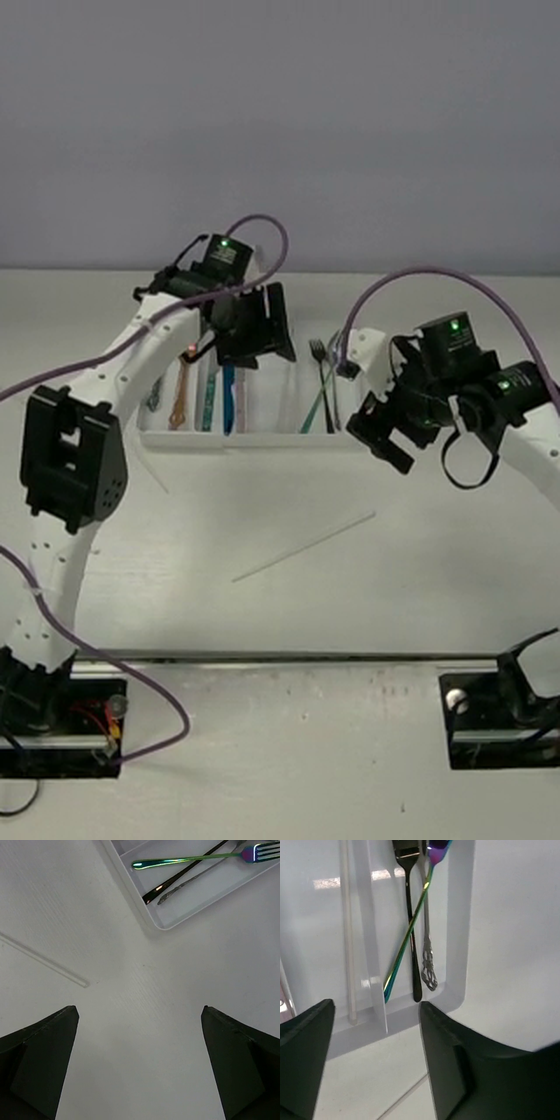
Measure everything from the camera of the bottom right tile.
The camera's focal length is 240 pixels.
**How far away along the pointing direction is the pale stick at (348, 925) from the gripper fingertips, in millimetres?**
94 mm.

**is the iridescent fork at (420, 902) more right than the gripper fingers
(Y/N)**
Y.

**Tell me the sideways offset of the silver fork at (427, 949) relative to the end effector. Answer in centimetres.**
Right 5.0 cm.

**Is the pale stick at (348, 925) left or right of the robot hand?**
Left.

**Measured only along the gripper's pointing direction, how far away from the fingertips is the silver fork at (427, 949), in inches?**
4.2 in.

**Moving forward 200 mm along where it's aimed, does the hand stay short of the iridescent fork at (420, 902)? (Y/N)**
N.

